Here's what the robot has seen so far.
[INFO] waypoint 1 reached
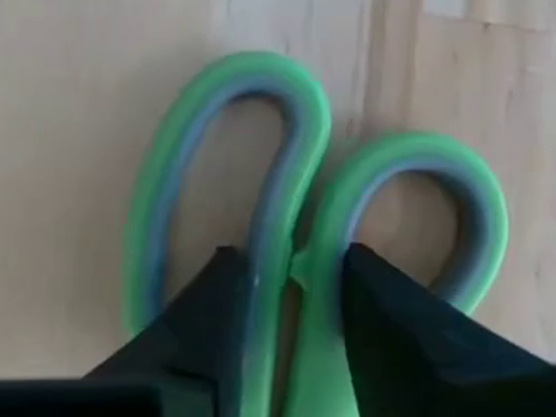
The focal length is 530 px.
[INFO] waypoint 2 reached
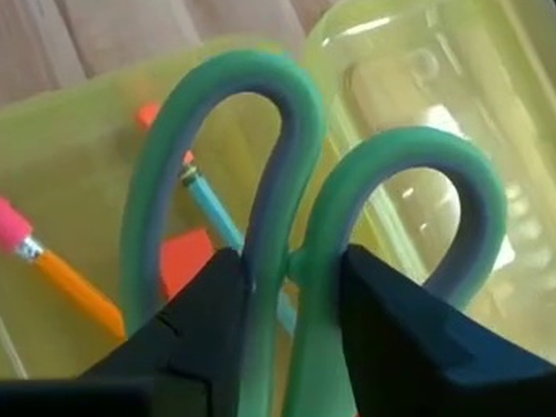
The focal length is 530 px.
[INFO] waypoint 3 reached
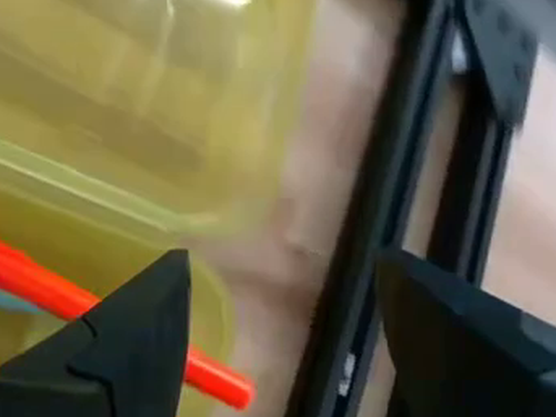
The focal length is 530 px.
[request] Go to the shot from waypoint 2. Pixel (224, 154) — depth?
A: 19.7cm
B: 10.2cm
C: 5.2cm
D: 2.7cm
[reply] A: 19.7cm
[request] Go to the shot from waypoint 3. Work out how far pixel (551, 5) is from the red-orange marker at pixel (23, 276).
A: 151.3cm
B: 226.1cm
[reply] B: 226.1cm
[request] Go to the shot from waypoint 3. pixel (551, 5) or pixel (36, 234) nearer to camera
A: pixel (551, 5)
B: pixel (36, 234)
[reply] B: pixel (36, 234)
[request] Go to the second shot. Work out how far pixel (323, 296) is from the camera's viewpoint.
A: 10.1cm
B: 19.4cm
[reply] A: 10.1cm
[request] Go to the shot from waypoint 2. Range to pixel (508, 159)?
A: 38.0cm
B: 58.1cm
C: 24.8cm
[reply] C: 24.8cm
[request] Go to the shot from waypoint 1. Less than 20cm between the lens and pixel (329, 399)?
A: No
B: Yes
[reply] B: Yes
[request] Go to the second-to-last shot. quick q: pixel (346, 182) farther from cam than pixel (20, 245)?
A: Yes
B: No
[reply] B: No
